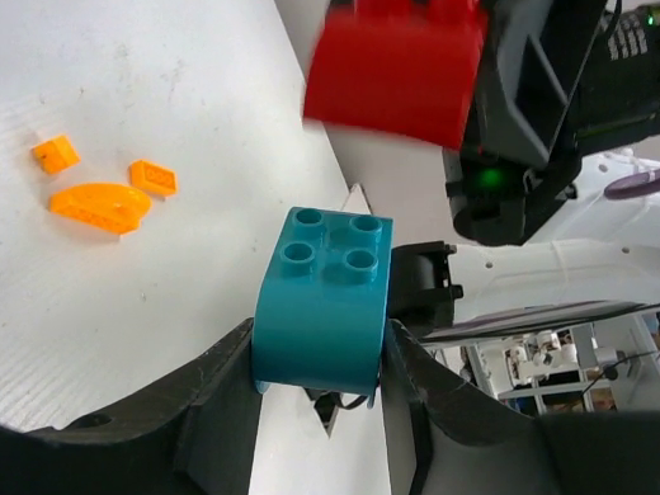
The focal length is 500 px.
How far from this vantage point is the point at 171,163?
37.4 cm

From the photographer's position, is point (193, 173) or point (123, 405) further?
point (193, 173)

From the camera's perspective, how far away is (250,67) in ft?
1.75

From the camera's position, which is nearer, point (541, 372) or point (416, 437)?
point (416, 437)

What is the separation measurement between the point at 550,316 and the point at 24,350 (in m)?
0.70

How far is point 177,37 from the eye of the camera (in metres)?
0.42

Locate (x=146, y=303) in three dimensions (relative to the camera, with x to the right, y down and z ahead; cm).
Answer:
(-11.5, 3.6, 31.4)

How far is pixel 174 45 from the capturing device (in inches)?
16.35

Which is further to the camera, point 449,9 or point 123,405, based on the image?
point 449,9

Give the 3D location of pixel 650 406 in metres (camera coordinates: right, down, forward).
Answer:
(0.527, 0.262, 0.778)

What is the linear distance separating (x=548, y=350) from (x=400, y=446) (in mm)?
1337

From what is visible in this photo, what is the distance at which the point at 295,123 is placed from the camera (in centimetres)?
61.3

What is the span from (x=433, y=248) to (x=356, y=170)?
12.92 inches

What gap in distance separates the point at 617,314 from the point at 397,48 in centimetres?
77.2

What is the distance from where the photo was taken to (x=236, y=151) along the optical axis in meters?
0.47

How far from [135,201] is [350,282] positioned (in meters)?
0.19

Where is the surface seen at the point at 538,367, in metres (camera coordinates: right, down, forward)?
(0.577, 0.331, 1.332)

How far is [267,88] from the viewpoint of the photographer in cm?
56.3

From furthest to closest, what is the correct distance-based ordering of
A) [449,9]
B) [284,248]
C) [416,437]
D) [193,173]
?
1. [193,173]
2. [284,248]
3. [449,9]
4. [416,437]

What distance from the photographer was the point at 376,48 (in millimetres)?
103

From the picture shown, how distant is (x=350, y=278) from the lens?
0.438 ft

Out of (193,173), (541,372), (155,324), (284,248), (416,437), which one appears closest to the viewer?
(416,437)

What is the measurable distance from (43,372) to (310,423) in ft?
0.89
